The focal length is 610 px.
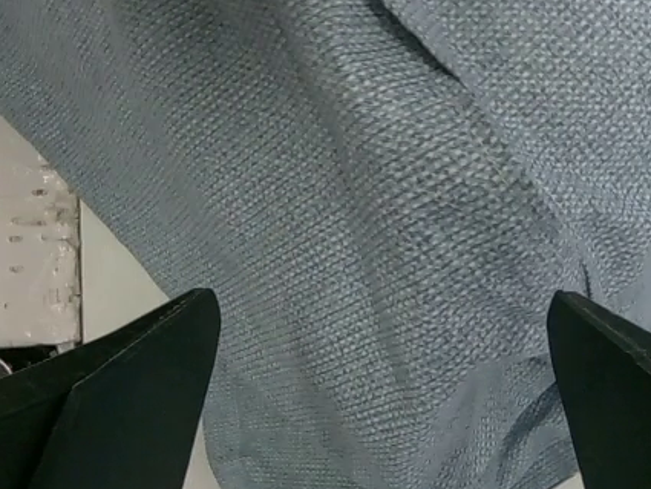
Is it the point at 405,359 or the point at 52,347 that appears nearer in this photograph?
the point at 405,359

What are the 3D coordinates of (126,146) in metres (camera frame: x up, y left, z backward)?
(0.041, 0.082, -0.256)

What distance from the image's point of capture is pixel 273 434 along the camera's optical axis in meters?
0.346

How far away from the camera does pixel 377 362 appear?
19.4cm

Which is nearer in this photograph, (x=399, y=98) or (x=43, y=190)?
(x=399, y=98)

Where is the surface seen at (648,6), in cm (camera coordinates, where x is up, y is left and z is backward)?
(7.1, -9.6, -16.7)

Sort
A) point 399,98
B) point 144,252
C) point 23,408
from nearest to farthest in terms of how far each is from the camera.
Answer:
1. point 23,408
2. point 399,98
3. point 144,252

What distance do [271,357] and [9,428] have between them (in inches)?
6.49

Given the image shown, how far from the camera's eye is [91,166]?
0.288 meters

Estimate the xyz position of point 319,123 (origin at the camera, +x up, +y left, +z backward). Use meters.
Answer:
(0.036, 0.001, -0.179)

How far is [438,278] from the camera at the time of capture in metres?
0.170

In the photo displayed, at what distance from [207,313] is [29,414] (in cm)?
6.9

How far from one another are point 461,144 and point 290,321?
9.1 centimetres

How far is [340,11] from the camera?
0.160 meters

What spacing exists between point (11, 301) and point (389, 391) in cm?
26.2

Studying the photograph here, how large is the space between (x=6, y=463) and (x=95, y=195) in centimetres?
23.8

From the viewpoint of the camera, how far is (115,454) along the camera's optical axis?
0.099 metres

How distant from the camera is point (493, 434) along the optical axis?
251mm

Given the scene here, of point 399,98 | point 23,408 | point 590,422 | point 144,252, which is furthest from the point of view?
point 144,252

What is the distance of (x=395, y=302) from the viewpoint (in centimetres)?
18.1

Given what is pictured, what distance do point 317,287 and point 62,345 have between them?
22.7 centimetres

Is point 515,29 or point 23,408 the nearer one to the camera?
point 23,408

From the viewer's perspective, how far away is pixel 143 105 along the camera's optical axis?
9.09 inches
